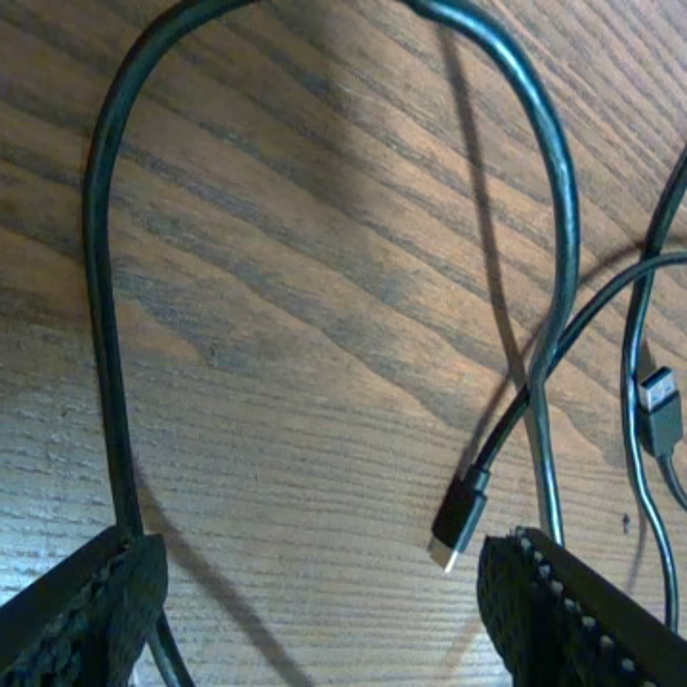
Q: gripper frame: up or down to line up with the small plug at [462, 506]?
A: down
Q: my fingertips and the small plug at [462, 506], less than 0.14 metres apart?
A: yes
